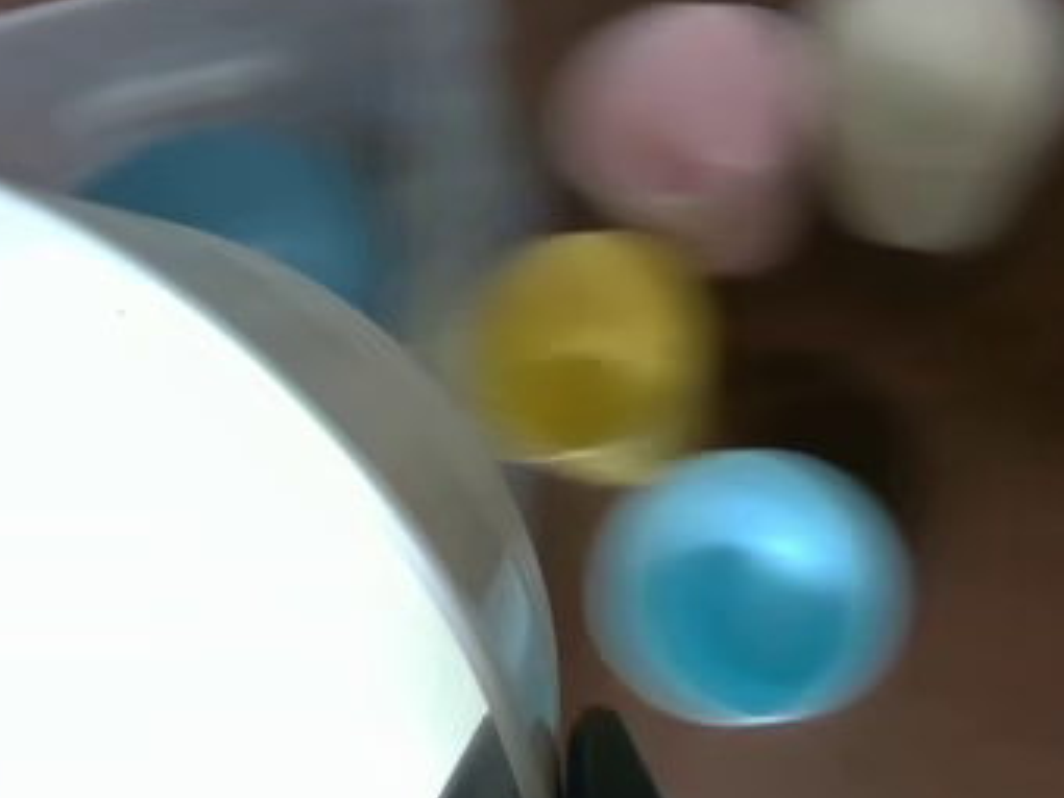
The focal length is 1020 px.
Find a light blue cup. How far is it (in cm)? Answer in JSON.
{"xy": [749, 583], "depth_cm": 30.2}
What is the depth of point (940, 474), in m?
0.36
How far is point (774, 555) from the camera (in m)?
0.30
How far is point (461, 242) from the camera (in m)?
0.46
